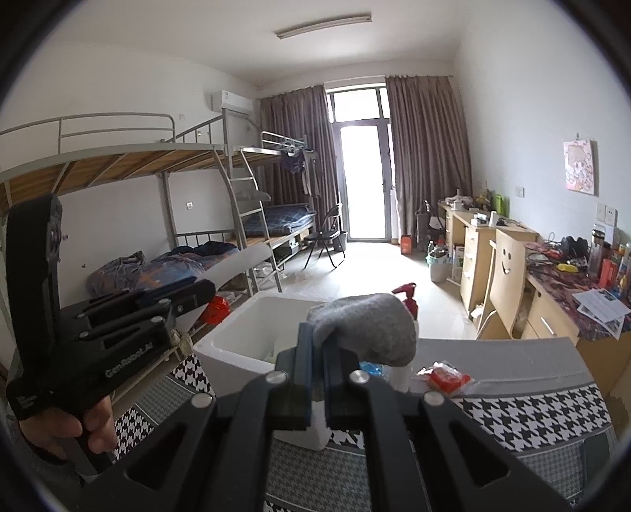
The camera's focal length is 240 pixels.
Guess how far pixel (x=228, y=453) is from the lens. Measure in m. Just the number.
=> 0.04
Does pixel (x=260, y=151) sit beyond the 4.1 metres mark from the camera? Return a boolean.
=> False
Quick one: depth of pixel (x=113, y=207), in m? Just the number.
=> 1.61
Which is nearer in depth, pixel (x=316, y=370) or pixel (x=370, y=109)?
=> pixel (x=316, y=370)
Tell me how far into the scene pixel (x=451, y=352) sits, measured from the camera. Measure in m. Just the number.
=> 0.42
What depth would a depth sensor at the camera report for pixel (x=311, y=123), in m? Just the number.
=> 3.34
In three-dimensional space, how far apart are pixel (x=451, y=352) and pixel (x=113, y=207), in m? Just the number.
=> 2.58
